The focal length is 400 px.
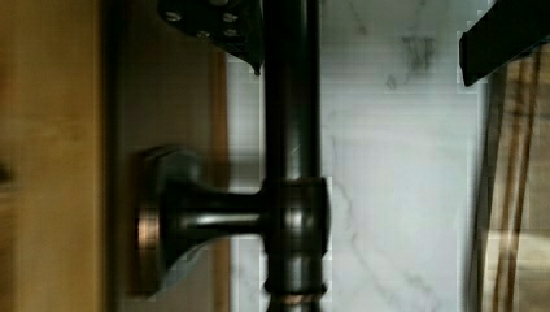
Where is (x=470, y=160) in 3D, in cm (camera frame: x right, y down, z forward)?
(10.0, 0.5, 21.2)

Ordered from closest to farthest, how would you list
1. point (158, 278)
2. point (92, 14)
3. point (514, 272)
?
point (92, 14) < point (158, 278) < point (514, 272)

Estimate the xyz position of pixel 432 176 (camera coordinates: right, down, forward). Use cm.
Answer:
(8.1, 1.3, 21.5)

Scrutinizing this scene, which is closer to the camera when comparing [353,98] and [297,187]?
[297,187]

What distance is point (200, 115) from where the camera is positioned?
187 mm

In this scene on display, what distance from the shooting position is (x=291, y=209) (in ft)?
0.465

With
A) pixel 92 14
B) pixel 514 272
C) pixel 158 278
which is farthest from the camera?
pixel 514 272

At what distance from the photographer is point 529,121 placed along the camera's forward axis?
0.195 meters

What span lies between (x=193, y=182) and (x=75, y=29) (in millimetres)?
69

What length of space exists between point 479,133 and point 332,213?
0.290 feet

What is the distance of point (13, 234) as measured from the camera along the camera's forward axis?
108 mm

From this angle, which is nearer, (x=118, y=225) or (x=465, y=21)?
(x=118, y=225)

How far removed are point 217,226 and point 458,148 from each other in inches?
5.47

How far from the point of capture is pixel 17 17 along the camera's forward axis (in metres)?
0.110

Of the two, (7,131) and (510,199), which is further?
(510,199)

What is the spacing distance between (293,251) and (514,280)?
12.5cm

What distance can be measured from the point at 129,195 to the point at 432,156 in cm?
15.8

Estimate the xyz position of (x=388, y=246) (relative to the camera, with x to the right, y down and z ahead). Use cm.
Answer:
(5.9, 5.2, 21.9)

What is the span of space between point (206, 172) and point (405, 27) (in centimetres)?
13.1

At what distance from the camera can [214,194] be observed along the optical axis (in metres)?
0.148

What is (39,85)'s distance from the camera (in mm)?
109

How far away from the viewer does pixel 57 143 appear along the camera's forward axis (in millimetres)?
108

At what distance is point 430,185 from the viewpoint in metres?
0.215
